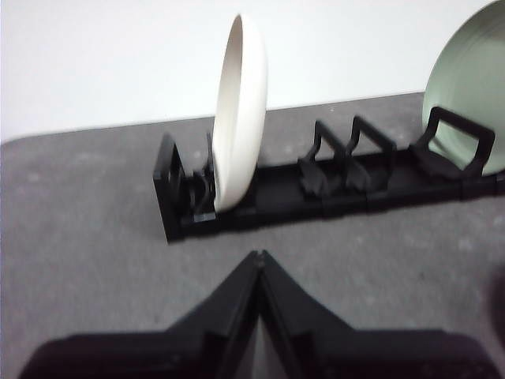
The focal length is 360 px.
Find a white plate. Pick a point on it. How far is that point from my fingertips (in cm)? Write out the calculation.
Where the fingertips would meet: at (261, 276), depth ≈ 12.3 cm
White plate: at (237, 133), depth ≈ 28.7 cm
Forward = object depth - fingertip depth = 28.7 - 12.3 = 16.4 cm
Right of the fingertips ≈ -1.8 cm
Down from the fingertips ≈ -7.5 cm
Total distance = √(forward² + right² + down²) = √(16.4² + (-1.8)² + (-7.5)²) = 18.1 cm
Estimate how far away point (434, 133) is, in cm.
46.0
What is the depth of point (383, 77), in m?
0.749
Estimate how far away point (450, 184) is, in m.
0.392
